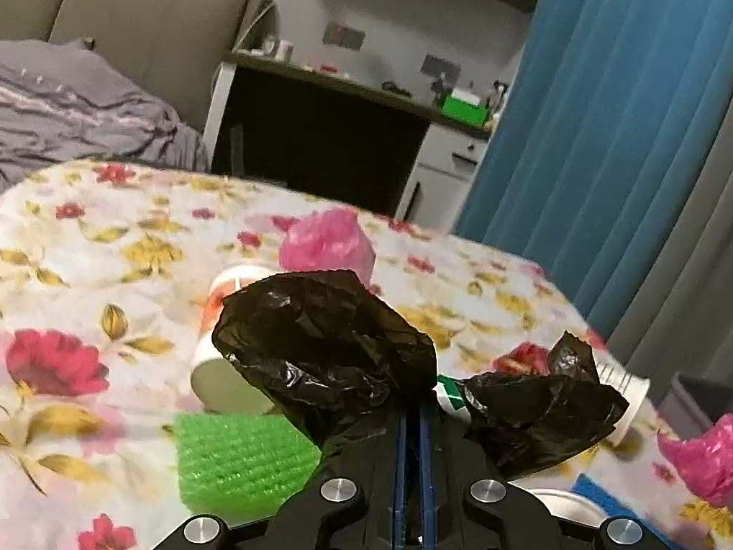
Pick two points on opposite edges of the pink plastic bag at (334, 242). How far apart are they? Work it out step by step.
Actual span ≈ 6.8 cm
Opposite edges: (286, 234), (373, 250)
Span in pixels = √((373 − 286)² + (250 − 234)²) = 88 px
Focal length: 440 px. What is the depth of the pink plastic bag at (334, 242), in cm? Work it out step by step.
Distance = focal length × actual span ÷ span in pixels = 440 × 6.8 ÷ 88 = 34.0 cm
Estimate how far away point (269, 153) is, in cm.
158.0
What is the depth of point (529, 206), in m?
1.113
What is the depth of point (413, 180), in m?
1.471
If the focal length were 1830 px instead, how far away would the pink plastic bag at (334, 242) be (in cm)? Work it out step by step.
Distance = focal length × actual span ÷ span in pixels = 1830 × 6.8 ÷ 88 = 141.4 cm
